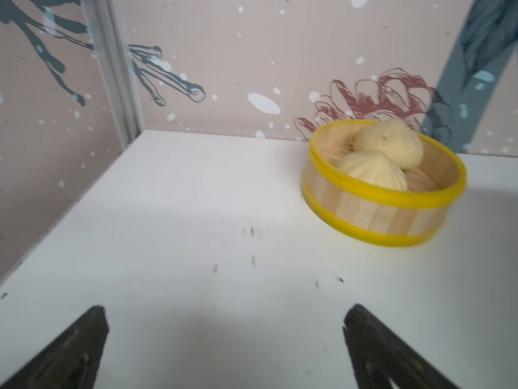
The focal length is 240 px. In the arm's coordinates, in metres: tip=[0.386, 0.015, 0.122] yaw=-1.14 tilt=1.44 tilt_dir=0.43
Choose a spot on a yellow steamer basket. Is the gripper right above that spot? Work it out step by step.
Yellow steamer basket: at (382, 216)
Going straight down, the gripper lands: below the picture
Gap right in the picture ≈ 0.160 m
Gap up in the picture ≈ 0.131 m
Picture right, in the arm's axes = (cos(yaw), sin(yaw)) = (cos(-1.14), sin(-1.14)) = (0.418, -0.909)
Picture up, in the arm's axes = (-sin(yaw), cos(yaw)) = (0.909, 0.418)
Move = gap right · picture right + gap up · picture up = 0.160 · (0.418, -0.909) + 0.131 · (0.909, 0.418) = (0.186, -0.091) m
New position = tip + move = (0.386, 0.015) + (0.186, -0.091) = (0.572, -0.076) m
Distance to move = √(0.186² + (-0.091)²) = 0.207 m
Lined up (within 0.02 m)? 0.207 ≥ 0.02, so no
